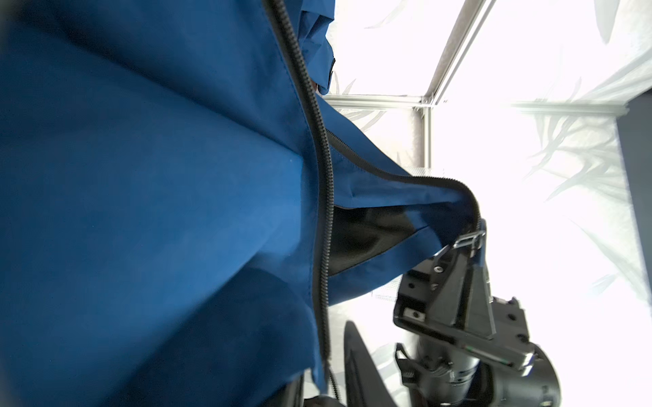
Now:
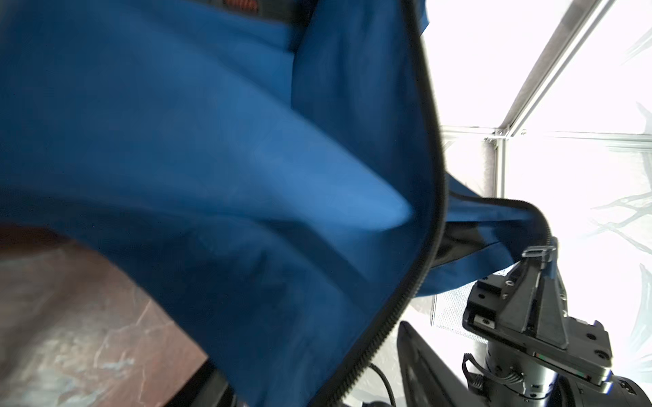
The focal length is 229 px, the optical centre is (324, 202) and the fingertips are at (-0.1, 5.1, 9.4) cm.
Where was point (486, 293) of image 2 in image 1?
[416, 282]
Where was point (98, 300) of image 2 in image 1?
out of view
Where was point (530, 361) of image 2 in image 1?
[458, 351]
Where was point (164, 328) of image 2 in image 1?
out of view
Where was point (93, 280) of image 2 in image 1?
out of view
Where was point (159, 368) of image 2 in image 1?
out of view
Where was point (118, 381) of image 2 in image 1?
out of view
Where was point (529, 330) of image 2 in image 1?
[458, 323]
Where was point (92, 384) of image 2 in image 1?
out of view
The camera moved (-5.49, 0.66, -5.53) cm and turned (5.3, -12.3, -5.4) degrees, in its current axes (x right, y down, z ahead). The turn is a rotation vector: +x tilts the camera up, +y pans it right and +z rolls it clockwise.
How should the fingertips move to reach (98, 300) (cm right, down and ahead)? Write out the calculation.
Same point in image 1: out of view, so can't triangulate
Depth by eye ≈ 8.6 cm
Right of the camera ≈ -8.5 cm
Down from the camera ≈ 3.4 cm
Offset = (right, down, depth) - fingertips = (-8.5, 3.4, 8.6) - (-0.1, 5.1, 9.4) = (-8.4, -1.7, -0.8) cm
Between the fingers? no
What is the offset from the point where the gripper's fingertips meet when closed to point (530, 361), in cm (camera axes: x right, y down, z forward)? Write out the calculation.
Same point in image 1: (458, 351)
Lens distortion: small
With the camera's turn undone = (458, 351) rotated by (-5.3, 12.3, 5.4) degrees = (529, 432)
Disparity in y = 432 - 361 = 71 px
Pixels from centre = 432 - 202 = 230 px
Depth = (focal length × move down - pixels from centre × move ahead) / disparity = (229 × 0.66 - 230 × (-5.53)) / 71 = (151.14 - (-1271.9)) / 71 = 1423.04 / 71 = 20.0 cm
Right of the camera ≈ 18.0 cm
Down from the camera ≈ 12.9 cm
Offset = (right, down, depth) - fingertips = (18.0, 12.9, 20.0) - (-0.1, 5.1, 9.4) = (18.1, 7.8, 10.6) cm
Between the fingers? no
